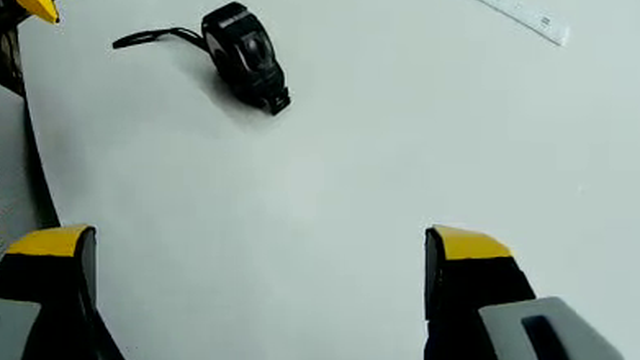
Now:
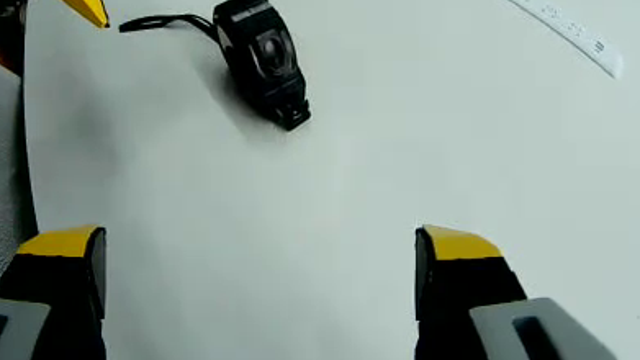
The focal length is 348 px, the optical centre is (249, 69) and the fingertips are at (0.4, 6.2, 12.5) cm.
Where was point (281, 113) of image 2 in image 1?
[266, 100]
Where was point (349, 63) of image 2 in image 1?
[319, 56]
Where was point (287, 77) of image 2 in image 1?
[268, 70]
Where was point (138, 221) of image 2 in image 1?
[147, 218]
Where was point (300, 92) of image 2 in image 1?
[280, 81]
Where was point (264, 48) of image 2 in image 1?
[248, 46]
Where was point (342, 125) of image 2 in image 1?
[322, 114]
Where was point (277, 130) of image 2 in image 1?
[264, 115]
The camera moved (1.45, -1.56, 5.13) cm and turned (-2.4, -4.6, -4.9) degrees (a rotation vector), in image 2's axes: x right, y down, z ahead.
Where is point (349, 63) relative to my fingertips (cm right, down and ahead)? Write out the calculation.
Match in image 1: (319, 56)
Lens distortion: too large to triangulate
Depth ≈ 31.6 cm
Right of the camera ≈ 9.3 cm
Down from the camera ≈ -0.6 cm
From the fingertips = (right, down, depth) - fingertips = (9.3, -0.6, 31.6) - (0.4, 6.2, 12.5) = (8.9, -6.8, 19.1) cm
Between the fingers? no
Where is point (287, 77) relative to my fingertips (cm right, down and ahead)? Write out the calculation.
Match in image 1: (268, 70)
Lens distortion: small
With the camera's turn undone = (268, 70) rotated by (2.4, 4.6, 4.9) degrees = (297, 58)
Parallax in y = 58 - 77 = -19 px
Pixels from centre = 58 - 69 = -11 px
Depth = (focal length * move down - pixels from centre * move ahead) / parallax = (348 * (-1.56) - (-11) * 5.13) / (-19) = (-542.88 - (-56.43)) / (-19) = -486.45 / (-19) = 25.6 cm
Right of the camera = (x - centre x) * depth / focal length = (287 - 249) * 25.6 / 348 = 2.8 cm
Down from the camera = (y - centre y) * depth / focal length = (77 - 69) * 25.6 / 348 = 0.6 cm
From the fingertips = (right, down, depth) - fingertips = (2.8, 0.6, 25.6) - (0.4, 6.2, 12.5) = (2.4, -5.6, 13.1) cm
Between the fingers? no
